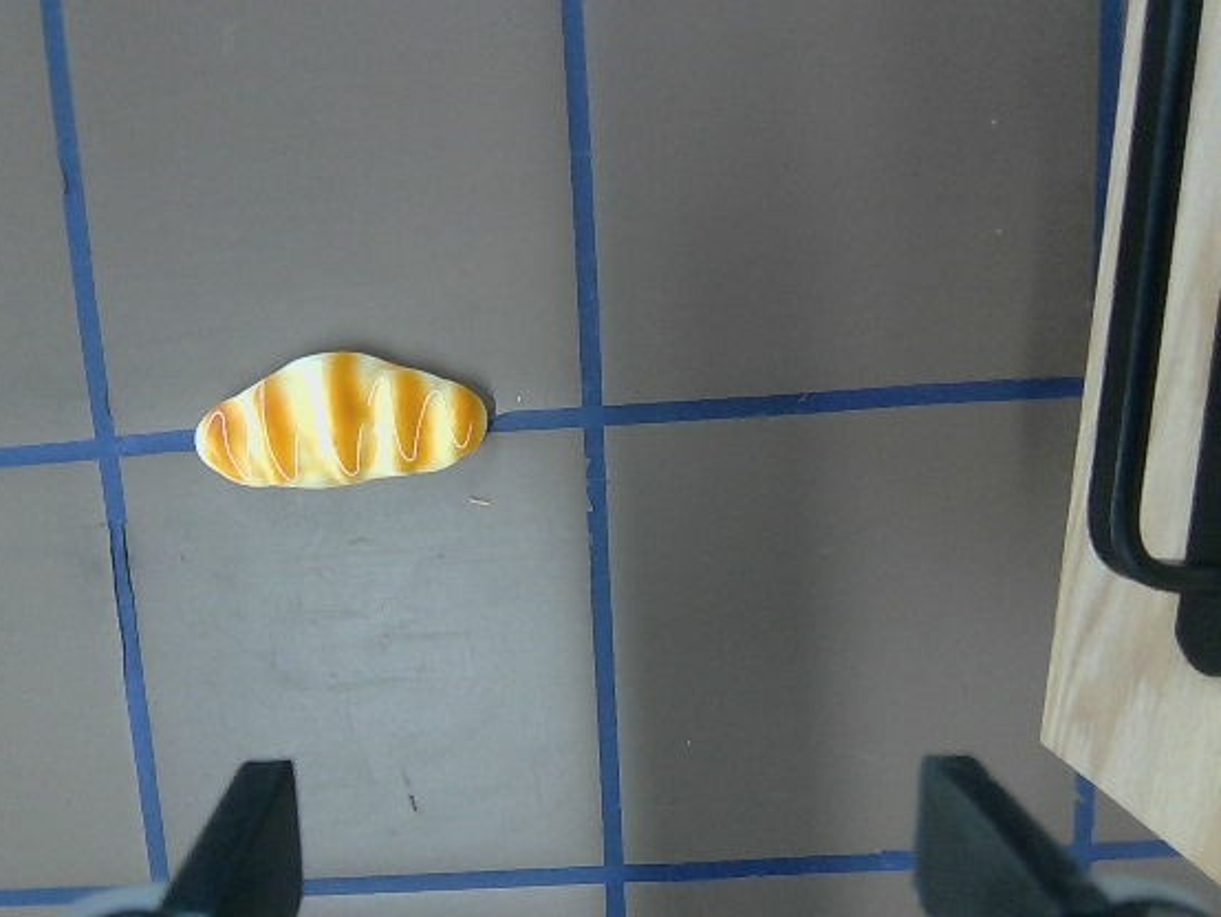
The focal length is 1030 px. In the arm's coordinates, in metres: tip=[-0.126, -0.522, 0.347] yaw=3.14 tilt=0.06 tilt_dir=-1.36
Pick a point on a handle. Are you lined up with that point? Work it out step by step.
Handle: pixel (1155, 331)
Spot straight below the gripper: (583, 500)
Gap right in the image: about 0.137 m
Gap up in the image: about 0.069 m
Image right, in the arm's axes = (cos(yaw), sin(yaw)) = (cos(3.14), sin(3.14)) = (-1.000, 0.002)
Image up, in the arm's axes = (-sin(yaw), cos(yaw)) = (-0.002, -1.000)
Move = gap right * image right + gap up * image up = 0.137 * (-1.000, 0.002) + 0.069 * (-0.002, -1.000) = (-0.137, -0.069) m
Goal = tip + move = (-0.126, -0.522) + (-0.137, -0.069) = (-0.263, -0.591) m
Distance to move = sqrt((-0.137)^2 + (-0.069)^2) = 0.153 m
Lined up (within 0.02 m)? 0.153 >= 0.02, so no
